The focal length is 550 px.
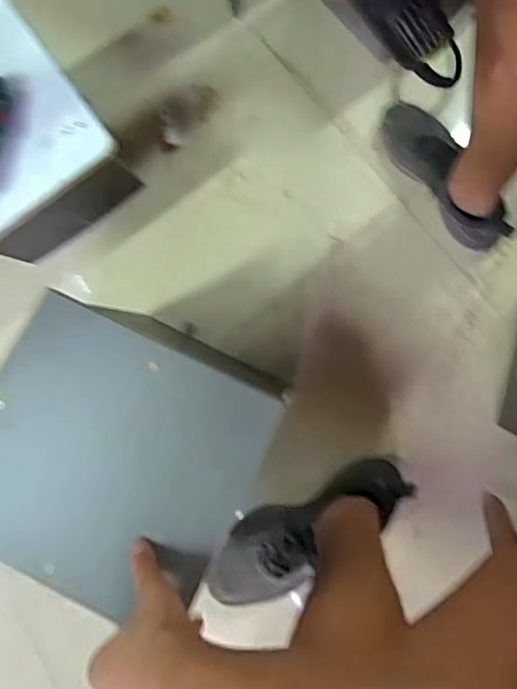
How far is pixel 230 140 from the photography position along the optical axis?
935mm

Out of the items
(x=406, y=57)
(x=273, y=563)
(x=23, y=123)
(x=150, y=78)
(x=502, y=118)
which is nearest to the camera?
(x=406, y=57)

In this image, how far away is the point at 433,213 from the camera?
2.844ft

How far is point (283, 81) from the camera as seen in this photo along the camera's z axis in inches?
35.69

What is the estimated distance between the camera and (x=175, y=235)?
36.98 inches

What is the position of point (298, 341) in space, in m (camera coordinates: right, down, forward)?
(0.067, -0.020, 0.915)

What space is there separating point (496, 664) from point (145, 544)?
1.046 feet

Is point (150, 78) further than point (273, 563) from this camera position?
Yes

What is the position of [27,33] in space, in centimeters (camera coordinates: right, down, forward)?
(-31.3, -41.9, 70.7)

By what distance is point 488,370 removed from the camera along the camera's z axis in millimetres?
875

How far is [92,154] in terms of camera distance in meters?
0.713

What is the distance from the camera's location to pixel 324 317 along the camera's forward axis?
914 millimetres

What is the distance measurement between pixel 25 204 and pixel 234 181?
1.119 feet

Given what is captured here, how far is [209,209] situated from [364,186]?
0.872ft

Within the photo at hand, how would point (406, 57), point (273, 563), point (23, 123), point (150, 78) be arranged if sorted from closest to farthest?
point (406, 57), point (23, 123), point (273, 563), point (150, 78)

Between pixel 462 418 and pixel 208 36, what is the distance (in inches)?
30.37

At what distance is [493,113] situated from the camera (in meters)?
0.546

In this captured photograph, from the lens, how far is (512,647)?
0.447m

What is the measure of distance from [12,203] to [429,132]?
60.4 centimetres

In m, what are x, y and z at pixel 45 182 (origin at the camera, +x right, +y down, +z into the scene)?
(-0.265, -0.213, 0.715)

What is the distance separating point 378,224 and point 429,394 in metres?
0.278

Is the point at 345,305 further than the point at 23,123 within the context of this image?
Yes

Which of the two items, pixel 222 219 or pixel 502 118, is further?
pixel 222 219
